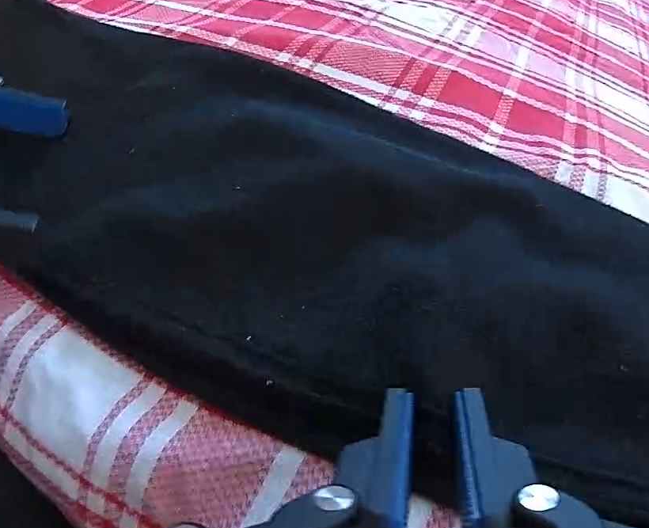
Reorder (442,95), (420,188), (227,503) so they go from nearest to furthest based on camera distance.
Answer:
(227,503), (420,188), (442,95)

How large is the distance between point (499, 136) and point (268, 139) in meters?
0.11

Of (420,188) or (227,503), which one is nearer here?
(227,503)

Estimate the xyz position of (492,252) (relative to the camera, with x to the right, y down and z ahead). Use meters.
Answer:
(0.056, -0.004, 0.157)

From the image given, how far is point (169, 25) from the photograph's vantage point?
0.912 feet

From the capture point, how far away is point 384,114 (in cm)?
21.1

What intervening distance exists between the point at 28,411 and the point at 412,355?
0.385 feet

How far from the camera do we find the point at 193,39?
0.863 feet

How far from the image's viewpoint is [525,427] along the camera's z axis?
12.1cm

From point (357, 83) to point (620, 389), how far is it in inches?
7.62

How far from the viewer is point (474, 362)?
132 mm

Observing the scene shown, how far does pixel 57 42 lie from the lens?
0.25m

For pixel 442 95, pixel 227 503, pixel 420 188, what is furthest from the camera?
pixel 442 95

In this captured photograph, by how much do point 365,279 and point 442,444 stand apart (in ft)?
0.18

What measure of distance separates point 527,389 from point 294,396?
66 millimetres

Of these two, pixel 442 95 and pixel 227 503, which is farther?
pixel 442 95

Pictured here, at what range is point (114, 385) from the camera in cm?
13.1

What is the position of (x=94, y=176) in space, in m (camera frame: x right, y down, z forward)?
(-0.095, -0.035, 0.181)

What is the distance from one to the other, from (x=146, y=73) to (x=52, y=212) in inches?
3.98

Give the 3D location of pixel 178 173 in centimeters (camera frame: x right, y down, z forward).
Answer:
(-5.7, -3.4, 18.1)

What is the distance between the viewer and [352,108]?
0.699ft

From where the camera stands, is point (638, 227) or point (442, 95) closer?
point (638, 227)

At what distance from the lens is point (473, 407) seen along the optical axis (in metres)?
0.10
